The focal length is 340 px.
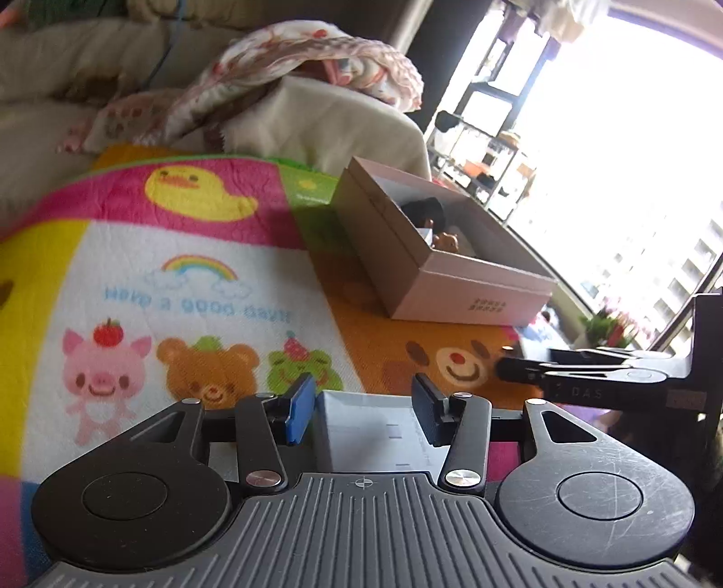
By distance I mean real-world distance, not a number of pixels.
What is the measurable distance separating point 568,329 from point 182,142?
82.94 inches

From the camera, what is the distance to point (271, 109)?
394 millimetres

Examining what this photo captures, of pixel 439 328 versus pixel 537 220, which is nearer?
pixel 439 328

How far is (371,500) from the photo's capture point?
0.055 meters

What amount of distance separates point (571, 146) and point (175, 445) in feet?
9.181

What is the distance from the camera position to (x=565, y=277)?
6.339 ft

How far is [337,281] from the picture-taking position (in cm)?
28.0

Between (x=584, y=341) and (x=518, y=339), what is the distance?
1.540 meters

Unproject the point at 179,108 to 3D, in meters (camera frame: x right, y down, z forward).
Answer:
(-0.263, -0.271, 0.379)

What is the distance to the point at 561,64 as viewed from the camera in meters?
1.806

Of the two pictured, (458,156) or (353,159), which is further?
(458,156)

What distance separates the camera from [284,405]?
0.098 m

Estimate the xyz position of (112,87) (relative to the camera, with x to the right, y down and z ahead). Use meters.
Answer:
(-0.603, -0.508, 0.527)

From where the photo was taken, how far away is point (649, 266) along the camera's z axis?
5.417 feet

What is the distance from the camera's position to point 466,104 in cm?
273.3

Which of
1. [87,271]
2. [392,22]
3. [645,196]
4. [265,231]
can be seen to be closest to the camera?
[87,271]

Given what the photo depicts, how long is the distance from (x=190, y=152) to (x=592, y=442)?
497 mm

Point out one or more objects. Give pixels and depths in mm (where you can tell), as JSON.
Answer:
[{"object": "beige sofa", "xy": [45, 136]}, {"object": "crumpled floral blanket", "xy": [294, 59], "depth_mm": 393}, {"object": "open pink cardboard box", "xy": [470, 294], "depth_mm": 279}, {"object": "white box", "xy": [366, 430]}]
